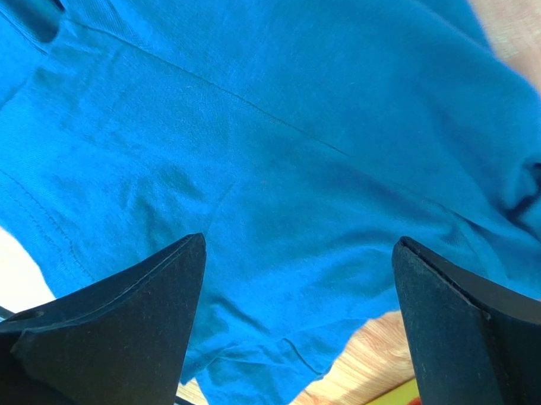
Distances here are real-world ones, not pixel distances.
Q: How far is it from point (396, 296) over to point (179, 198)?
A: 5.3 inches
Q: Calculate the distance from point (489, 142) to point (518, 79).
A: 1.1 inches
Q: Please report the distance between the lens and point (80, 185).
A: 7.7 inches
